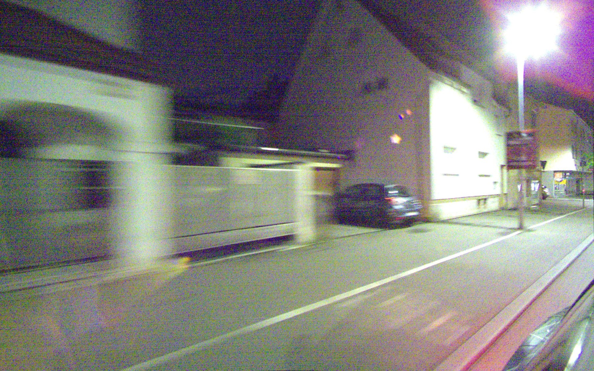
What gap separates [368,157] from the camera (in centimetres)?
1387

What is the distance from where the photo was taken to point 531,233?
8.78 meters

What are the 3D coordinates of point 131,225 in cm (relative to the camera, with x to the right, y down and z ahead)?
(-250, 65, 476)

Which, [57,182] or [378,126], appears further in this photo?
[378,126]

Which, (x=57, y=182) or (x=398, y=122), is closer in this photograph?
(x=57, y=182)

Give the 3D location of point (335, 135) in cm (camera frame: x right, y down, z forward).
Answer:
(212, -225, 1539)

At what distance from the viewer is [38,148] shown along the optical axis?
17.4 feet

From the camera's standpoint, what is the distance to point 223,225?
233 inches

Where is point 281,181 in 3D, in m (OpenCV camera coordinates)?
(-0.27, 0.00, 6.99)

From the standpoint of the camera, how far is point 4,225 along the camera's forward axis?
12.9 ft

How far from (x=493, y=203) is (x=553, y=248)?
32.8 ft

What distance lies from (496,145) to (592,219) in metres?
5.15

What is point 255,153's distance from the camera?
37.2 feet

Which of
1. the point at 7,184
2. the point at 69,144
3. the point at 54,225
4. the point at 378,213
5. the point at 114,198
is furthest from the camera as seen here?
the point at 378,213

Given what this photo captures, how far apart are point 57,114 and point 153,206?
8.30 ft

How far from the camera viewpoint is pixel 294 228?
23.9 feet

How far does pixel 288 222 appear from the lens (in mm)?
7821

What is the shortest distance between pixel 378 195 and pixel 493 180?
894 cm

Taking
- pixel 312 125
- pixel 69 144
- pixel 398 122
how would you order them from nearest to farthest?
pixel 69 144 → pixel 398 122 → pixel 312 125

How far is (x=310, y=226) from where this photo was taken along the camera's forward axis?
757 cm

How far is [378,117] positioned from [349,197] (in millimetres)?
4125

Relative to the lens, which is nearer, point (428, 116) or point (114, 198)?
point (114, 198)

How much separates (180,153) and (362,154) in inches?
316
